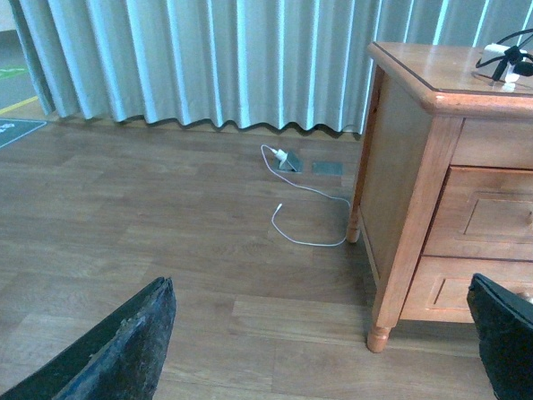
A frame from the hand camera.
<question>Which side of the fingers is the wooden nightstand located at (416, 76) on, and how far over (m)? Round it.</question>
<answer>Right by 0.17 m.</answer>
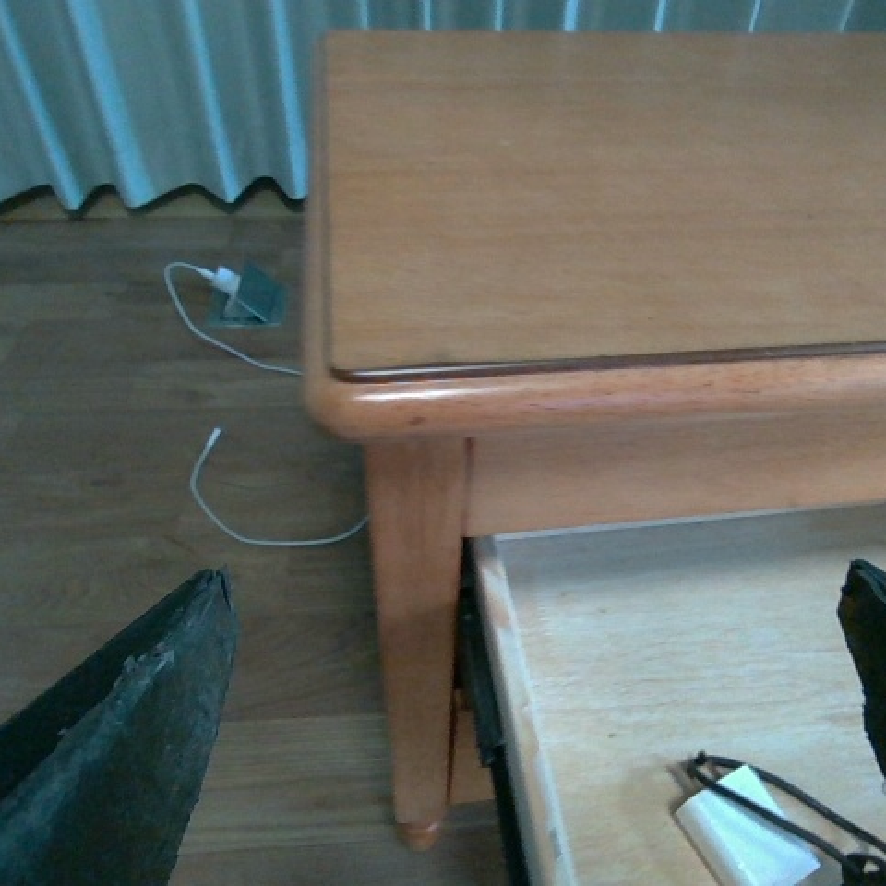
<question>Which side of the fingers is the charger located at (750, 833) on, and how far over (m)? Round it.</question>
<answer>Right by 0.12 m.</answer>
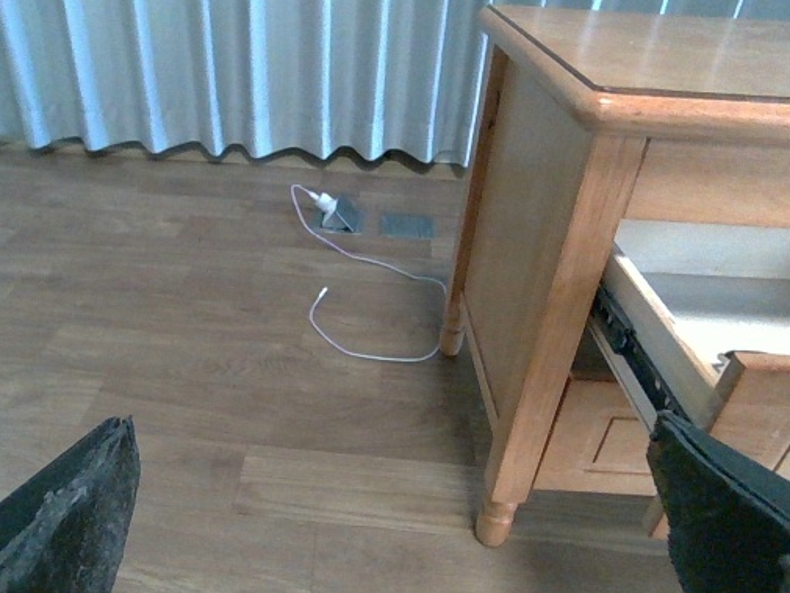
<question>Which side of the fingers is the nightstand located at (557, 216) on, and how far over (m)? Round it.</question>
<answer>Right by 0.18 m.</answer>
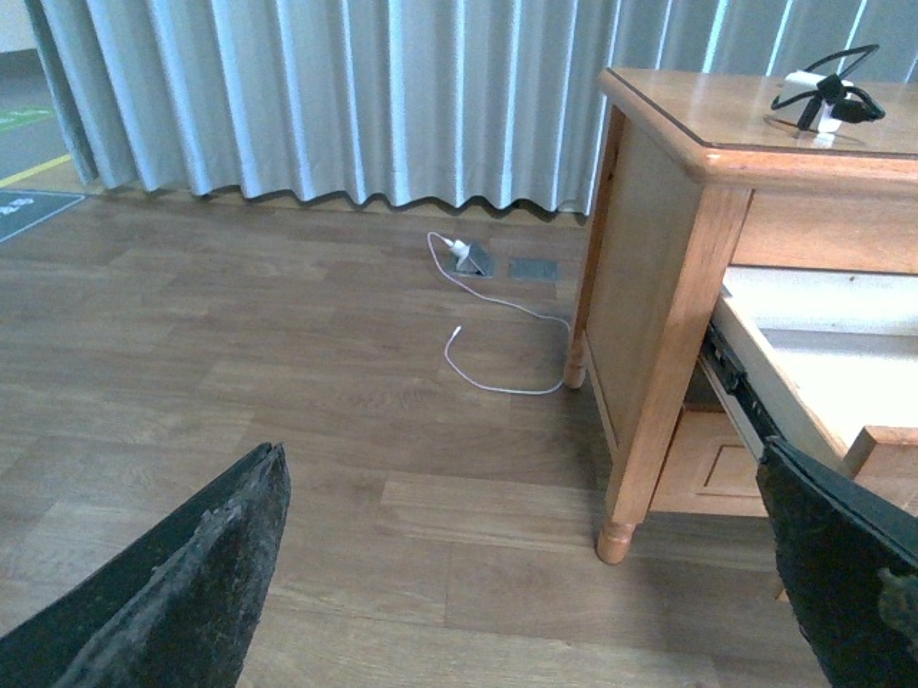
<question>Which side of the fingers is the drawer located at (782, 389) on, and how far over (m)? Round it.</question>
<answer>Right by 0.21 m.</answer>
